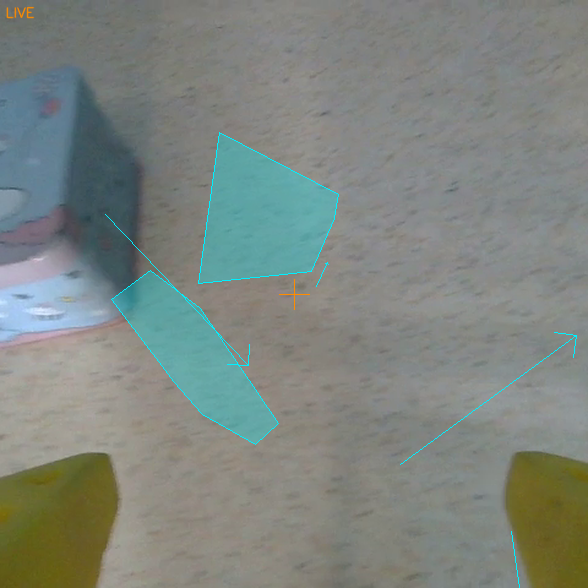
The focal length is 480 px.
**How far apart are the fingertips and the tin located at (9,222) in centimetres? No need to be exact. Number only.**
20

